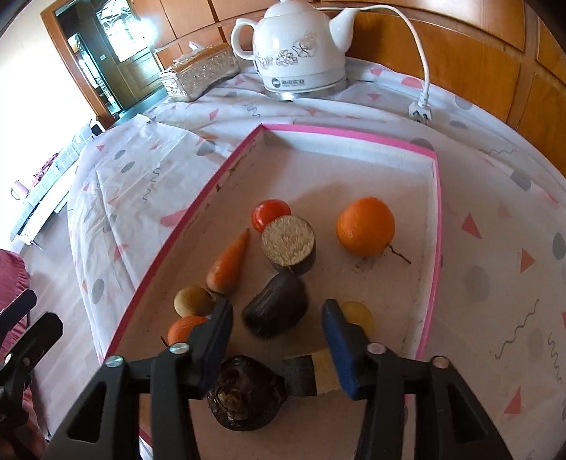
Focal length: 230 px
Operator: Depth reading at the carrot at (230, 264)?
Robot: around 155 mm
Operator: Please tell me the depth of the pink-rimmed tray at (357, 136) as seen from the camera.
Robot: around 198 mm
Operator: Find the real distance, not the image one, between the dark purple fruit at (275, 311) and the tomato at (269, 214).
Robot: around 78 mm
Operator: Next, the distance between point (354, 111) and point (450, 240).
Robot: around 179 mm
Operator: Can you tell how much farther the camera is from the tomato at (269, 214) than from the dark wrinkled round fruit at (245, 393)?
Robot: around 67 mm
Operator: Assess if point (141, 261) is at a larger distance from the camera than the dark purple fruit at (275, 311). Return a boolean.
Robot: true
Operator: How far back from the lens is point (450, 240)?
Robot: around 151 mm
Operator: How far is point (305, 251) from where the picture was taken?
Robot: around 140 mm
